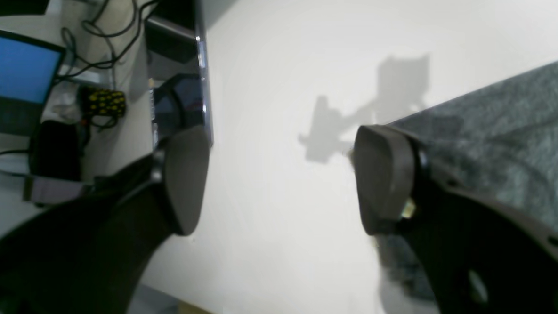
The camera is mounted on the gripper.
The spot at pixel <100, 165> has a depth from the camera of 38.5 inches.
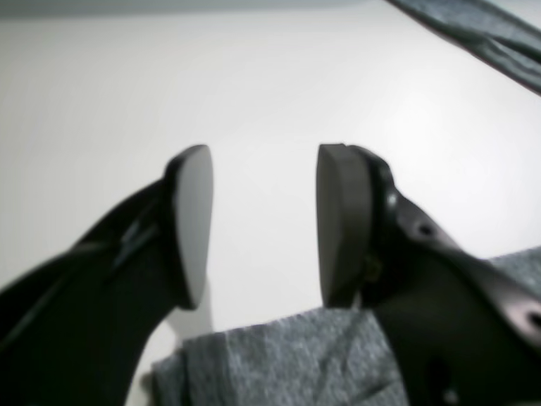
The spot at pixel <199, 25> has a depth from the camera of 16.0 inches.
